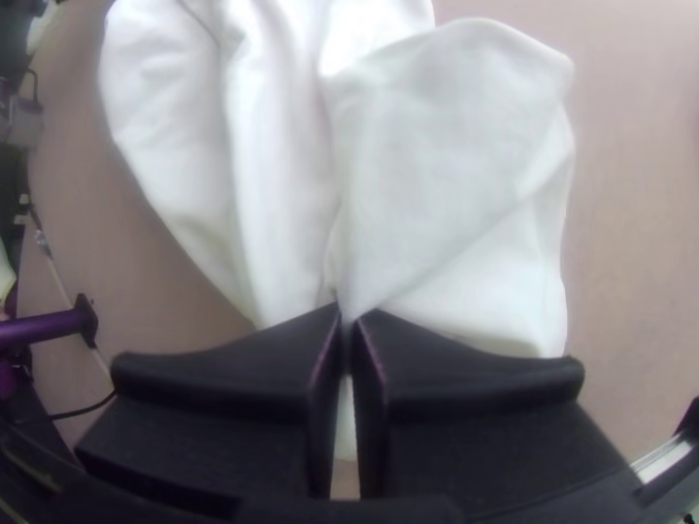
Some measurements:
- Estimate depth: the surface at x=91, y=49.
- 268 millimeters.
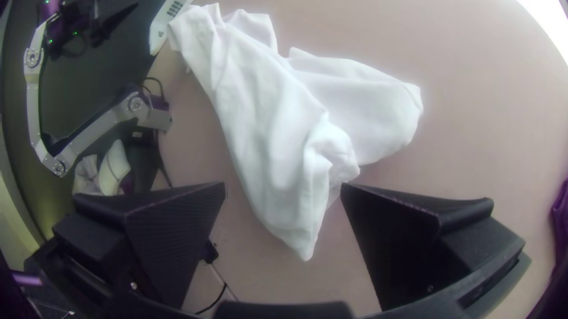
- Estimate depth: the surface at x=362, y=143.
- 180 millimeters.
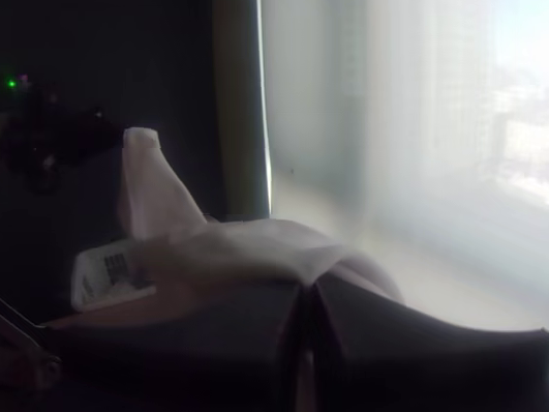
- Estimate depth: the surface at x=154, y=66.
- 1562 millimeters.
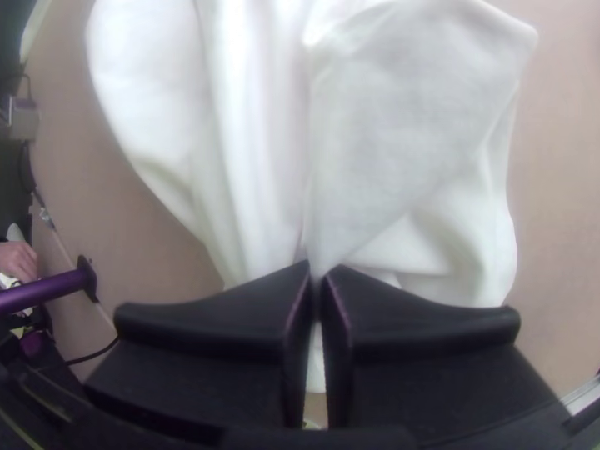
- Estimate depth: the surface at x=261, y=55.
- 135 millimeters.
